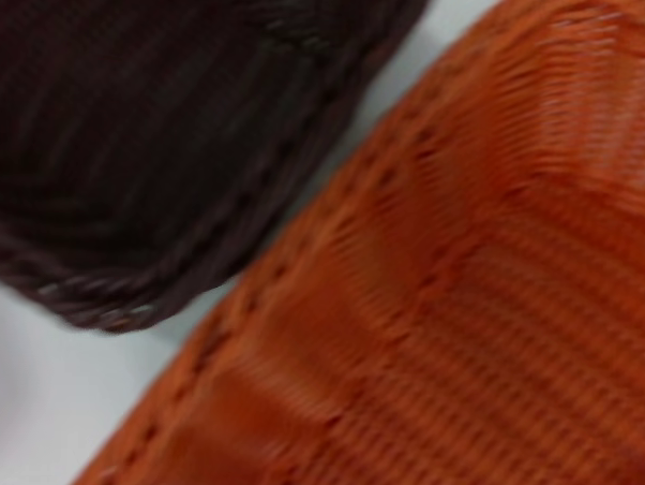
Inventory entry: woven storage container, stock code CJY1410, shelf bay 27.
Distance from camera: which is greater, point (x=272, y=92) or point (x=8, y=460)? Point (x=272, y=92)
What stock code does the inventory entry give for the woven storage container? The stock code is CJY1410.
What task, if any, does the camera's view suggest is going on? The camera seems to be held close over two woven baskets, perhaps to put something in or take something out, but no action is clearly visible.
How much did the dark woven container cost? The photo can't tell us what it cost.
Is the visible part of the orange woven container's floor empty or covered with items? Empty
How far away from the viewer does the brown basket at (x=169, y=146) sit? Around 31.4cm
